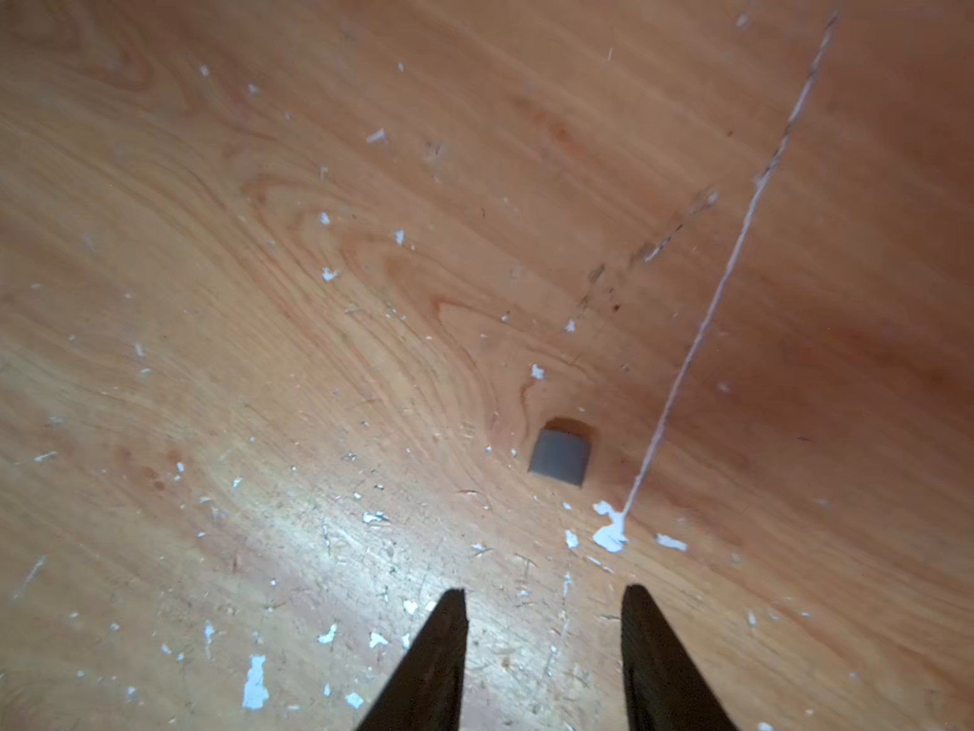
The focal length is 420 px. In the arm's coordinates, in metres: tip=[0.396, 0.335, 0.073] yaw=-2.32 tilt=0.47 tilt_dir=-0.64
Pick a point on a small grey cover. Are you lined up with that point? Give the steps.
Small grey cover: at (560, 459)
Spot straight below the gripper: (558, 525)
Error right in the picture ≈ 0.000 m
Error up in the picture ≈ 0.023 m
Picture right, in the arm's axes = (cos(yaw), sin(yaw)) = (cos(-2.32), sin(-2.32)) = (-0.681, -0.732)
Picture up, in the arm's axes = (-sin(yaw), cos(yaw)) = (0.732, -0.681)
Move = error right · picture right + error up · picture up = 0.000 · (-0.681, -0.732) + 0.023 · (0.732, -0.681) = (0.017, -0.016) m
New position = tip + move = (0.396, 0.335) + (0.017, -0.016) = (0.413, 0.319) m
Distance to move = √(0.017² + (-0.016)²) = 0.023 m
Lined up (within 0.02 m)? 0.023 ≥ 0.02, so no
